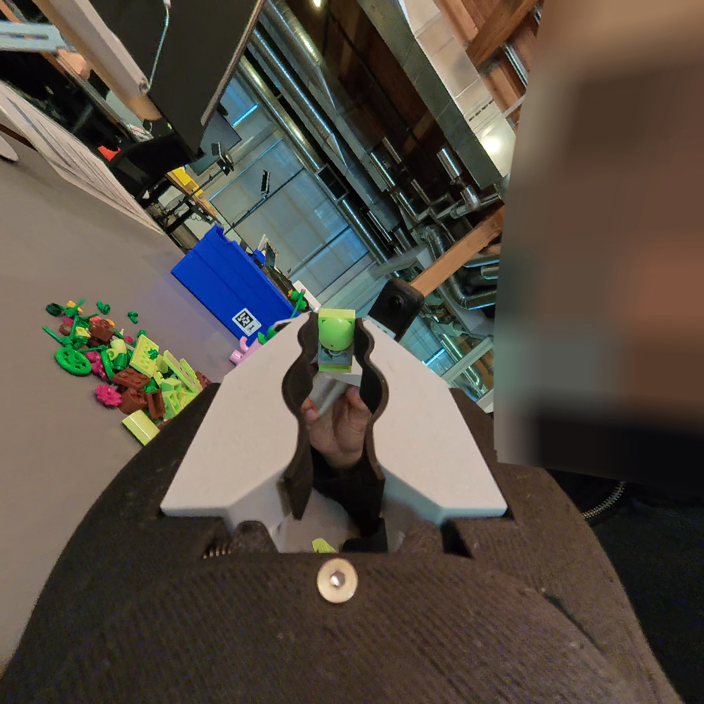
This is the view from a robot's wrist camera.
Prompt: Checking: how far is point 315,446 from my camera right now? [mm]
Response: approx. 345 mm

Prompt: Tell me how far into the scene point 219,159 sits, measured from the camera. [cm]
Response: approx. 342.3 cm

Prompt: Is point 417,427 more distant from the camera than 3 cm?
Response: yes

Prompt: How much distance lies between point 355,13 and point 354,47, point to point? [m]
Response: approx. 0.346 m

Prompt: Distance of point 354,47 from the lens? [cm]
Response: approx. 375.8 cm

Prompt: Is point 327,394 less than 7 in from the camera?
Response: no

